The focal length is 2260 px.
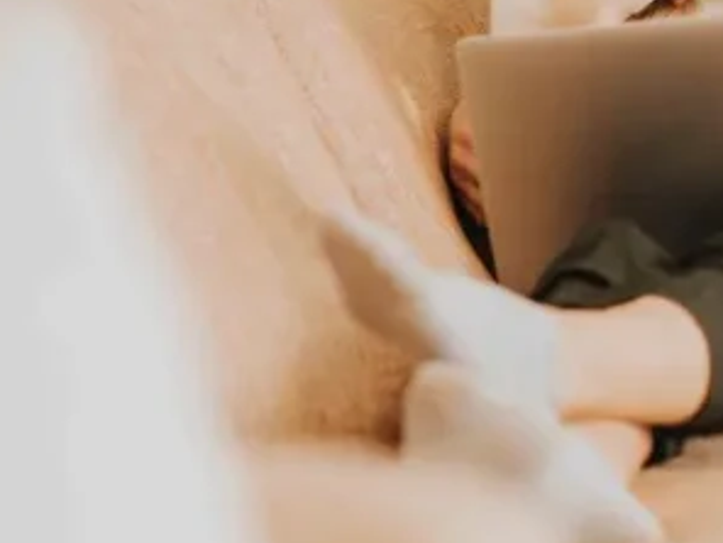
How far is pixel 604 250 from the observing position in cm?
172

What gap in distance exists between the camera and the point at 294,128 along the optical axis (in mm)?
1755

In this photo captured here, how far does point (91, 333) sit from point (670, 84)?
1262 millimetres

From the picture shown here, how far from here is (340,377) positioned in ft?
4.58

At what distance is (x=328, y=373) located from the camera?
1.39 metres

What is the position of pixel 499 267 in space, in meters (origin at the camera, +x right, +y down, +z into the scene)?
(0.12, 0.00, 1.93)

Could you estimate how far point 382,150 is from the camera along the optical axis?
1920 millimetres

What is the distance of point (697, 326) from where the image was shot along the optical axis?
166cm

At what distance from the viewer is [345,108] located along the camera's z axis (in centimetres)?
190

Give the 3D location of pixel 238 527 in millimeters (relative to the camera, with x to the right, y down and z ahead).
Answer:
(-31, 65, 575)

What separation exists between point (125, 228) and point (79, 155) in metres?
0.02

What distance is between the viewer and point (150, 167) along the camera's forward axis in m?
1.33

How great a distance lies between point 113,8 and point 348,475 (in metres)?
0.91

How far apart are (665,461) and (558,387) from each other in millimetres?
254

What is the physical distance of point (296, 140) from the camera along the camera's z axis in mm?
1743

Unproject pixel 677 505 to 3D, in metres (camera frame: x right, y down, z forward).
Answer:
(0.20, 0.15, 1.49)

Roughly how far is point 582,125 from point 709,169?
4.4 inches
